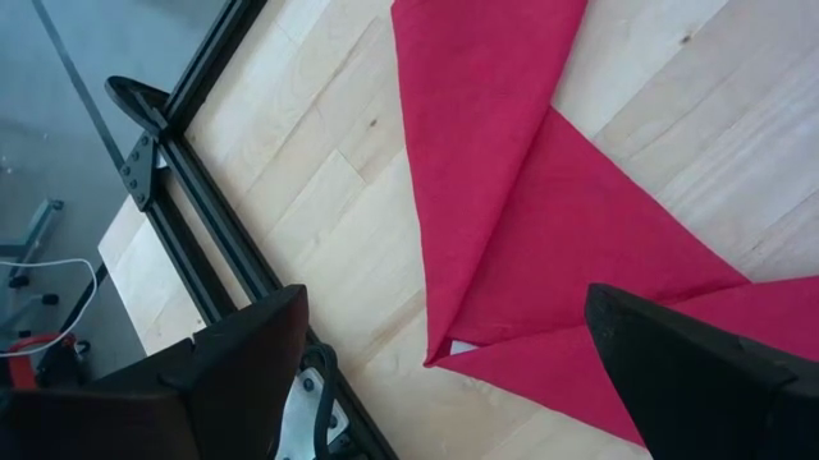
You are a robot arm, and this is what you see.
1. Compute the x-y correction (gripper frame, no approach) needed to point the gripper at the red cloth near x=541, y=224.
Right 6.6 cm, down 2.2 cm
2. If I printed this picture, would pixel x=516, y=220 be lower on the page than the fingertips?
No
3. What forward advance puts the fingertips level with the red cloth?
13.6 cm
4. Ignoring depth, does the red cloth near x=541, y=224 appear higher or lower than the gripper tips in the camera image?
Higher
